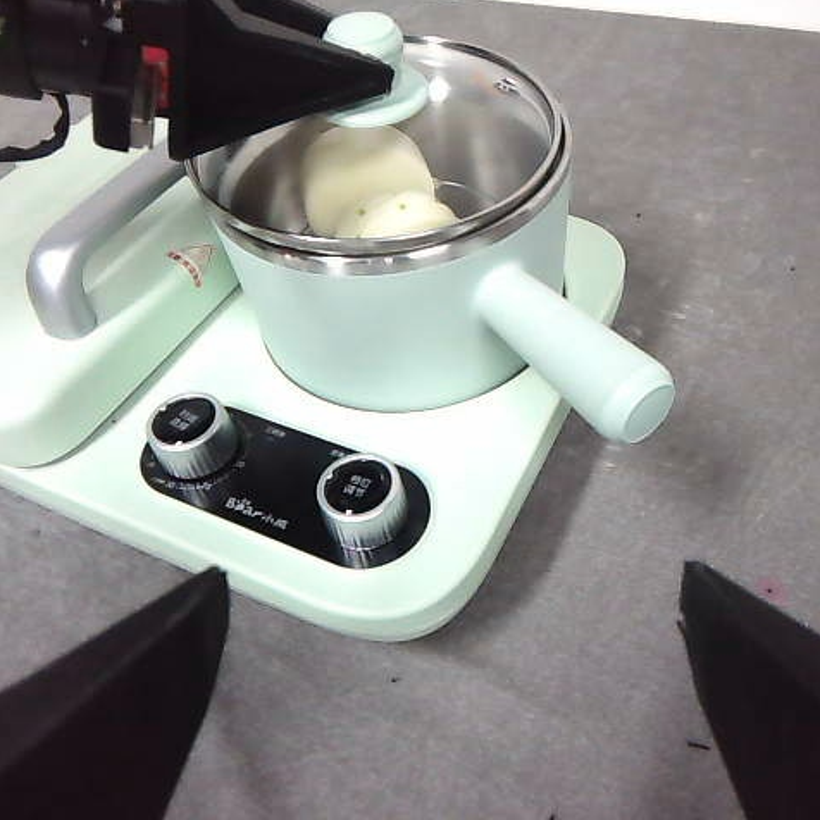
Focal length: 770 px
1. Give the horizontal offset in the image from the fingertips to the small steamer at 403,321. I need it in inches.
left 0.8
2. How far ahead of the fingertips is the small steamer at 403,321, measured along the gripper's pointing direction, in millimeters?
193
